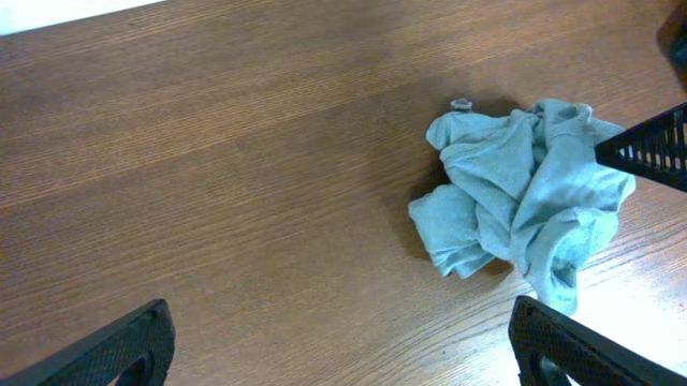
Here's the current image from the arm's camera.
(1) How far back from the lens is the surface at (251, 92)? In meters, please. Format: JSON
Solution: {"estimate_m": 0.335}
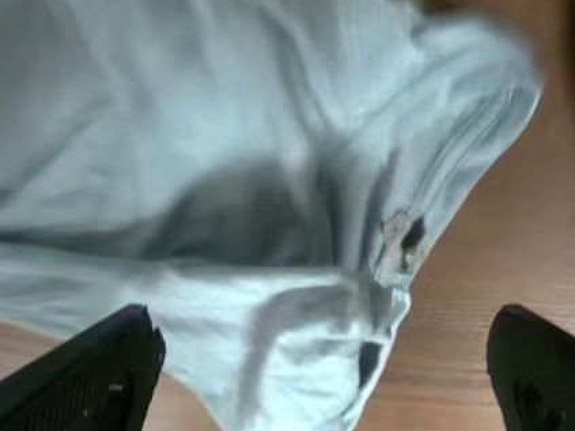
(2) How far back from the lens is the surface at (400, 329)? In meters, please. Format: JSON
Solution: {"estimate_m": 0.229}
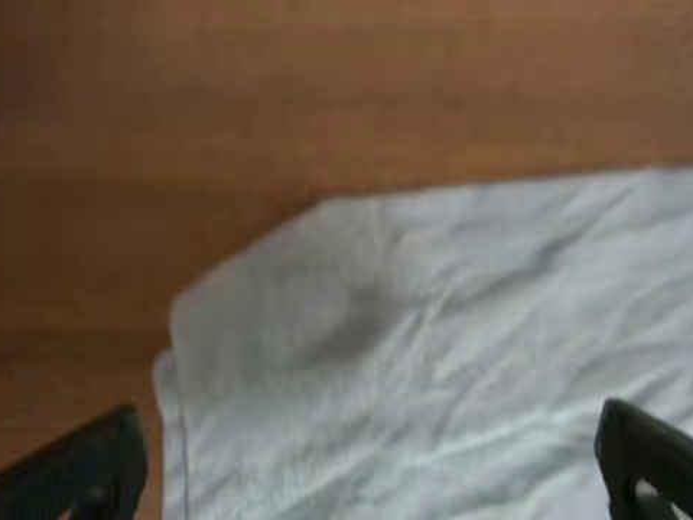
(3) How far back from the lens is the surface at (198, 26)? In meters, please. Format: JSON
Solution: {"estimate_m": 0.183}
